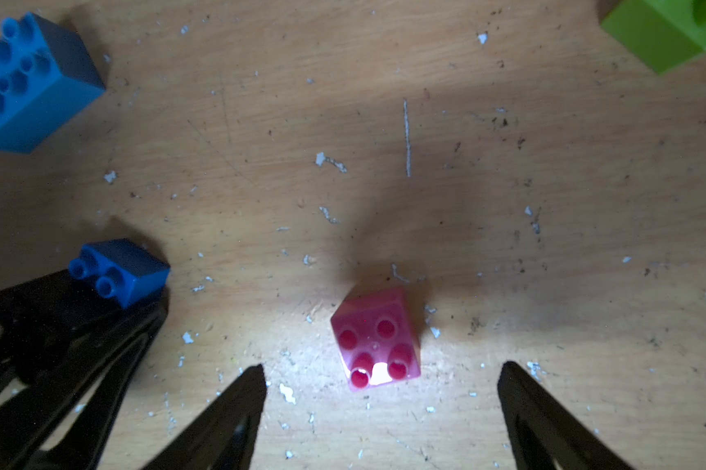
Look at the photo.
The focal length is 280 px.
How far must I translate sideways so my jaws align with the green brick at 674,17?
10.0 cm to the right

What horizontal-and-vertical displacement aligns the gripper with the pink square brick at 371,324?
0.2 cm to the left, 0.3 cm up

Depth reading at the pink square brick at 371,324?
11.2 cm

